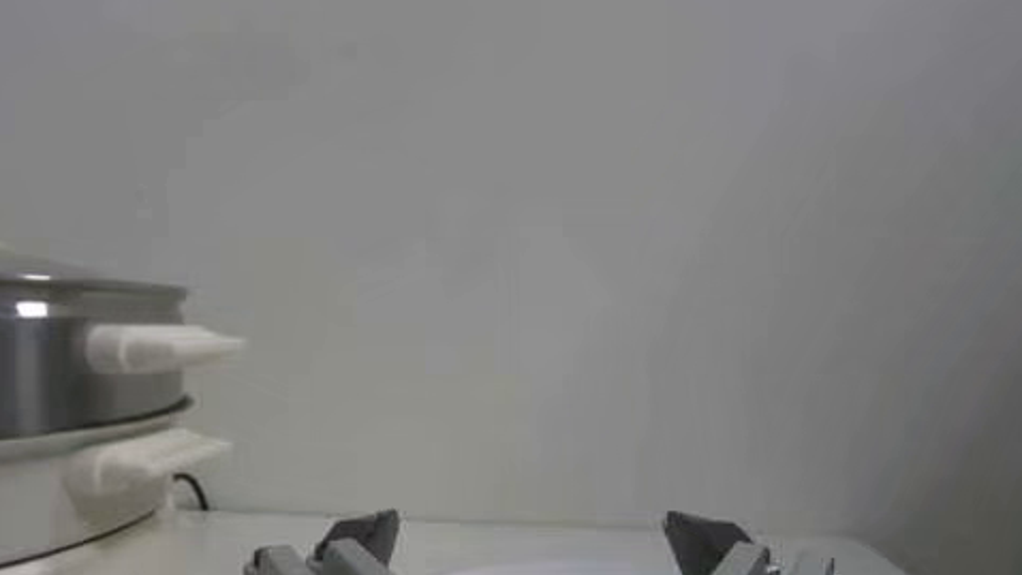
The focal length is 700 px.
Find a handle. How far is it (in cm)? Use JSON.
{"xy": [131, 464], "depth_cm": 33.8}
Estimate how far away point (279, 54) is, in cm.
68.9
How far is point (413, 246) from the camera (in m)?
0.69
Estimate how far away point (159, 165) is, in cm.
70.7
